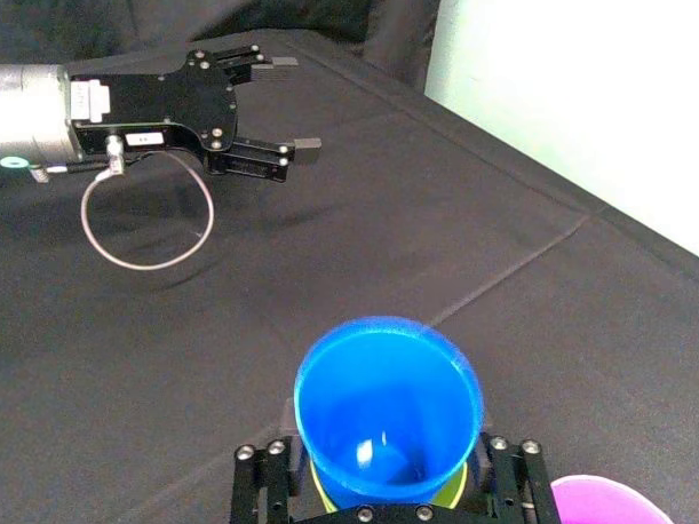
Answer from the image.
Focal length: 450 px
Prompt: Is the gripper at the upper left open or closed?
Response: Open

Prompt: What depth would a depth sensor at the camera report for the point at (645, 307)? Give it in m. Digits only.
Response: 0.354

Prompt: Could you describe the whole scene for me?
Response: A dark fabric covers the work surface, with a pale, bright area at the upper right. A silver and black robot arm with a looping cable comes in from the left, and another black gripper is at the bottom around a blue cup with a yellow-green one beneath it. Part of a purple round object shows in the lower right corner.

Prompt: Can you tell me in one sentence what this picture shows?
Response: A robot gripper holds colourful cups over a dark cloth surface while another robot arm reaches in from the left.

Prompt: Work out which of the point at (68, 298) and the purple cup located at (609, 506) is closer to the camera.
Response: purple cup located at (609, 506)

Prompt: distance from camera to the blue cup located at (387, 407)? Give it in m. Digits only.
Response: 0.187

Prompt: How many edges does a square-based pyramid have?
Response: Eight

